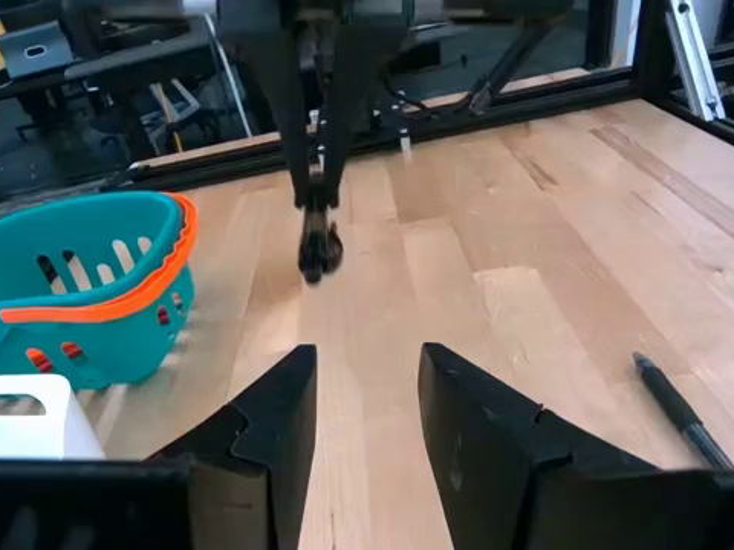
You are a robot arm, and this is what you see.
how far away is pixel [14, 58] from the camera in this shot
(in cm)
147.7 centimeters
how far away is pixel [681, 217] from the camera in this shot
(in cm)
42.4 centimeters
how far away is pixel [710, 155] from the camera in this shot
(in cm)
50.4 centimeters
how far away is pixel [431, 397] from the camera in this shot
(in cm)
9.6 centimeters
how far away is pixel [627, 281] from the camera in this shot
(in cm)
36.8 centimeters
